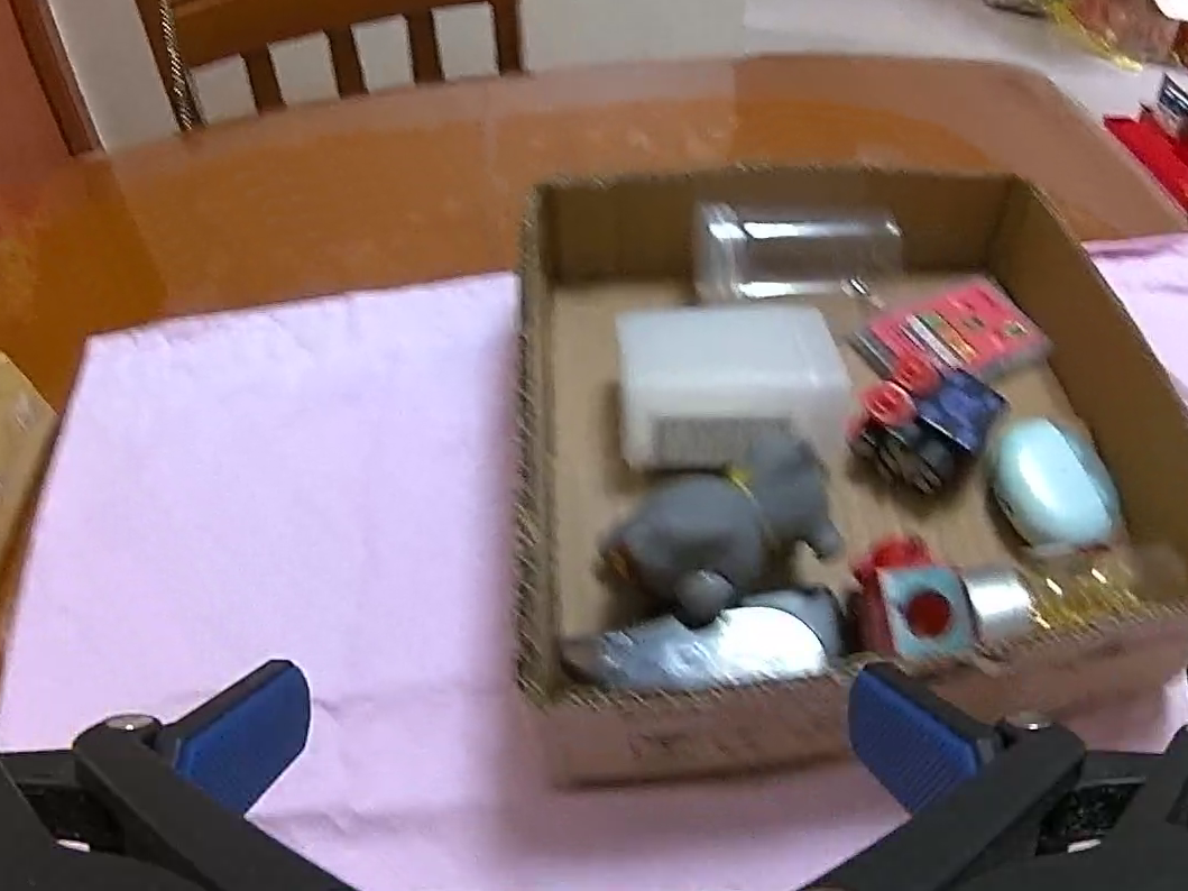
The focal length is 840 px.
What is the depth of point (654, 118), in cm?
52.8
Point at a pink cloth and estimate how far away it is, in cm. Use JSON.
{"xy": [293, 479], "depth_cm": 35.3}
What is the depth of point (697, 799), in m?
0.263
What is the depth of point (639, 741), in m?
0.232
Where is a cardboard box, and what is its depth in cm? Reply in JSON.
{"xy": [1127, 3], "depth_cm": 215.8}
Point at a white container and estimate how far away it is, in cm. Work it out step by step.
Position in the image: (710, 378)
Endpoints: (620, 392), (849, 380)
Size in the image = √((849 − 620)² + (392 − 380)²) = 229 px
Real size ≈ 8.4 cm
Depth = focal length × real size ÷ size in the image = 840 × 8.4 ÷ 229 = 30.8 cm
